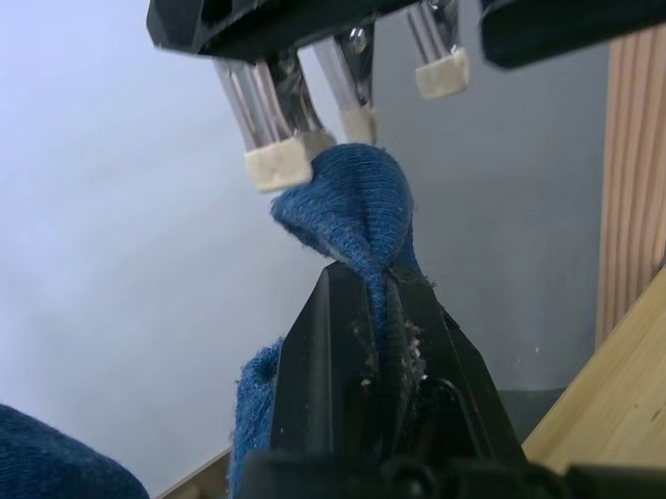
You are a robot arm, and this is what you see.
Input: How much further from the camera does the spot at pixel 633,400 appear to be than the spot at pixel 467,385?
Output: The spot at pixel 633,400 is farther by 7.4 inches.
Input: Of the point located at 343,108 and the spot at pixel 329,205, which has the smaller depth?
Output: Should be the spot at pixel 329,205.
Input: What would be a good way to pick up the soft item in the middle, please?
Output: Pinch a loose fold and lift slowly
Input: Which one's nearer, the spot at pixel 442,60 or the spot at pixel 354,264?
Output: The spot at pixel 354,264 is in front.
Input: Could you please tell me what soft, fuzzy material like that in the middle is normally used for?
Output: Wiping or drying things
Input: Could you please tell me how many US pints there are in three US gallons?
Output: There are 24 US pints in three US gallons.
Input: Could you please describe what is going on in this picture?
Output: A piece of blue, towel-like fabric is draped over or caught in a dark, angular part in the middle of the view. Clear pieces with pale, blocky tips hang down from a black part above it. A plain grey-white surface fills much of the background, with light wood on the right.
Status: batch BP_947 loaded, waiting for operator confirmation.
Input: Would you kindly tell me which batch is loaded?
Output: The loaded batch is BP_947.
